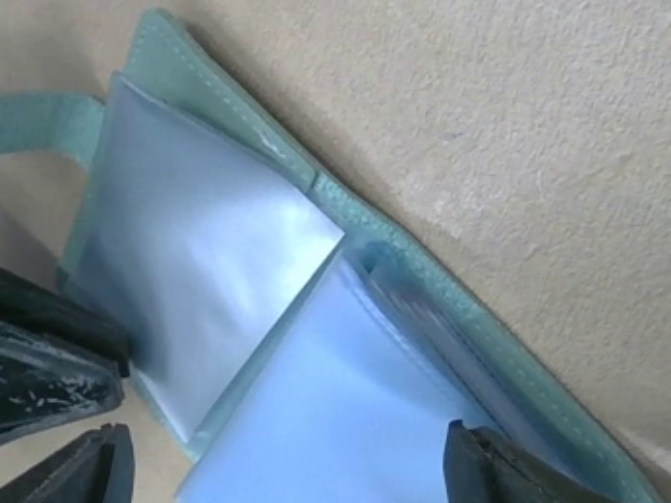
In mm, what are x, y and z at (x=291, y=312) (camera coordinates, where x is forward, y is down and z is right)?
(189, 14, -10)

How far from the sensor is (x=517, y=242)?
0.533 feet

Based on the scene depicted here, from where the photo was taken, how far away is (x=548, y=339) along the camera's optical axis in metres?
0.16

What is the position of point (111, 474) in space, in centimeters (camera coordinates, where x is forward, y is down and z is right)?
(12.8, 3.5, -3.5)

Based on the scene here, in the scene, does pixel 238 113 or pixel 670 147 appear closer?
pixel 670 147

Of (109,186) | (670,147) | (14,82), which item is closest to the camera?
(670,147)

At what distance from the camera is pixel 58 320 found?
222mm

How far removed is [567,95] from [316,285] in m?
0.06

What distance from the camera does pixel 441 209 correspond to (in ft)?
0.56

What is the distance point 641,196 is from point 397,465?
0.227ft

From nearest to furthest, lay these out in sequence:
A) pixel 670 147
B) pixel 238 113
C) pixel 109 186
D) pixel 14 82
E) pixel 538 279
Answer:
1. pixel 670 147
2. pixel 538 279
3. pixel 238 113
4. pixel 109 186
5. pixel 14 82

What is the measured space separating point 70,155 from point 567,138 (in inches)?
5.70

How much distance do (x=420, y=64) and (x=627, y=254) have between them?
53mm

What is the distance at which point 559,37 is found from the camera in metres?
0.15

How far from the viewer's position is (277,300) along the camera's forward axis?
19.3 centimetres

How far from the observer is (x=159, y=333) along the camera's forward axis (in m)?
0.22

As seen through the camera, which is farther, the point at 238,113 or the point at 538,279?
the point at 238,113

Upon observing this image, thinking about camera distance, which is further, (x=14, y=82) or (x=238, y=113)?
(x=14, y=82)

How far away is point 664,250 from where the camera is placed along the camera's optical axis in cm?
14.6

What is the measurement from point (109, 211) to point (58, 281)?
0.148 ft

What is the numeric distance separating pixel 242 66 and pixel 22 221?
0.360 feet

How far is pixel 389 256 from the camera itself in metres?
0.18

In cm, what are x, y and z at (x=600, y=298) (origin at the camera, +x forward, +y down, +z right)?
(15.5, 0.9, 4.8)
